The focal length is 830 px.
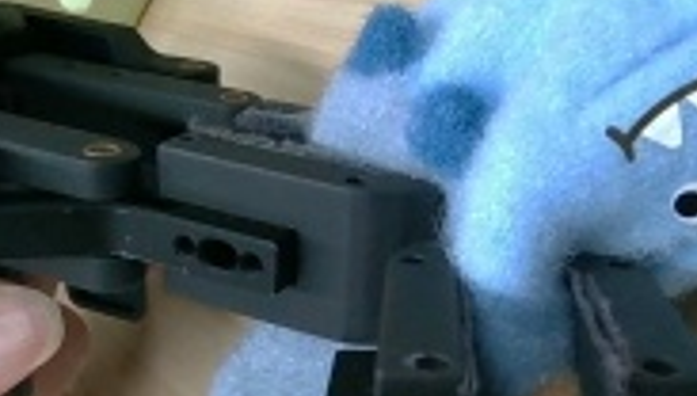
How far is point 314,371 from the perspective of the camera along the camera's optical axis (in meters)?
0.108

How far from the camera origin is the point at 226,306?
0.388 feet

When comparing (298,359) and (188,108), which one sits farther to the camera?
(188,108)

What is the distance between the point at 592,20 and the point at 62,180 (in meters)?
0.074

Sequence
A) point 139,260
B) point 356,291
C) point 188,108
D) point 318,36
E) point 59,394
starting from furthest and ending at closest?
point 318,36, point 59,394, point 188,108, point 139,260, point 356,291

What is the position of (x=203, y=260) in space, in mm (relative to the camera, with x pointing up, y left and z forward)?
(-9, 19, 116)

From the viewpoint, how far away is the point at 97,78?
0.518ft

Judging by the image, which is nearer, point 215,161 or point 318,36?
point 215,161

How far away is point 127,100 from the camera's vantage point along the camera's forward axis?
0.155 m

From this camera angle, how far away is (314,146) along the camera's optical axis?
0.109 m

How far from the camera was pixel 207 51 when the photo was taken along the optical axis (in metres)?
0.244

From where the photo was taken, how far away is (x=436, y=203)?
9.6 centimetres

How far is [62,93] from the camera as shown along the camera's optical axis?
15.9 centimetres

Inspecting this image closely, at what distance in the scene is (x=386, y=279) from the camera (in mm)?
88

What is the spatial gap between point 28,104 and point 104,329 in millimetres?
86

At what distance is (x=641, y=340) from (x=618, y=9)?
0.036 meters

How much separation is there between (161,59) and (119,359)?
0.086 metres

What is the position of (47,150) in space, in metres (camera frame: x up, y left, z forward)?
(0.006, 0.041, 0.118)

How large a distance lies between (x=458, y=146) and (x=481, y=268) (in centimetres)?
1.8

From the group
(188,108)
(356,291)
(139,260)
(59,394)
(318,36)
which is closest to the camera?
(356,291)

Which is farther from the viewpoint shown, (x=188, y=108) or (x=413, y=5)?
(x=413, y=5)

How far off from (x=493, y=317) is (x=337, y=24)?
0.427ft

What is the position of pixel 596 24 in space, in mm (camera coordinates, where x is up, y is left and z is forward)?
(19, -27, 89)
